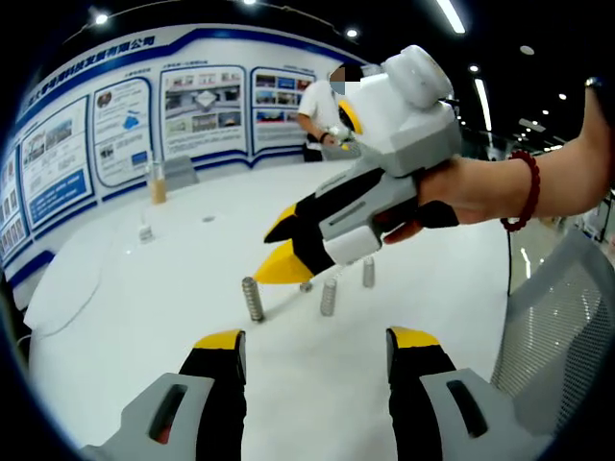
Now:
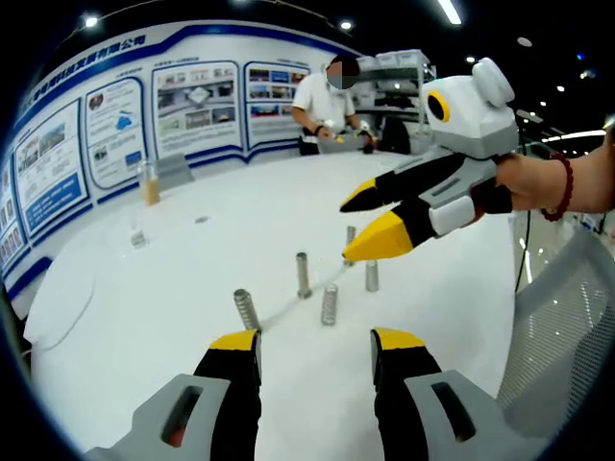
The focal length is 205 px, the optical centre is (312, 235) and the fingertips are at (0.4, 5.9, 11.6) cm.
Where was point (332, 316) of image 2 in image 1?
[331, 308]
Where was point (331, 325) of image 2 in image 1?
[329, 315]
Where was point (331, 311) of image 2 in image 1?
[330, 304]
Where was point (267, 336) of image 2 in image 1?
[270, 325]
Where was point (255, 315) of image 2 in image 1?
[260, 303]
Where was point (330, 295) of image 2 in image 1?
[329, 289]
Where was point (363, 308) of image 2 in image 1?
[360, 301]
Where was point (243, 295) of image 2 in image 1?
[251, 282]
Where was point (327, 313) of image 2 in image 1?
[326, 305]
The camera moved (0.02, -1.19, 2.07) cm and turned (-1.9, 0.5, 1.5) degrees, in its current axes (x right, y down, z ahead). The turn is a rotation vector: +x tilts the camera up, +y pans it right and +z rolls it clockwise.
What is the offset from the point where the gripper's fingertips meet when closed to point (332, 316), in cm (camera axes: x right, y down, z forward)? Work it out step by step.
In image 1: (331, 308)
Lens distortion: too large to triangulate
Depth by eye ≈ 20.0 cm
Right of the camera ≈ 2.1 cm
Down from the camera ≈ 8.5 cm
Offset = (right, down, depth) - fingertips = (2.1, 8.5, 20.0) - (0.4, 5.9, 11.6) = (1.7, 2.6, 8.4) cm
Would the fingertips close on that exact spot? no
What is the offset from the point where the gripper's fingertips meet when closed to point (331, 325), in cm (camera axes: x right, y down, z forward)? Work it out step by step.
In image 1: (329, 315)
Lens distortion: too large to triangulate
Depth by eye ≈ 19.7 cm
Right of the camera ≈ 1.9 cm
Down from the camera ≈ 9.3 cm
Offset = (right, down, depth) - fingertips = (1.9, 9.3, 19.7) - (0.4, 5.9, 11.6) = (1.5, 3.4, 8.1) cm
Would the fingertips close on that exact spot? no
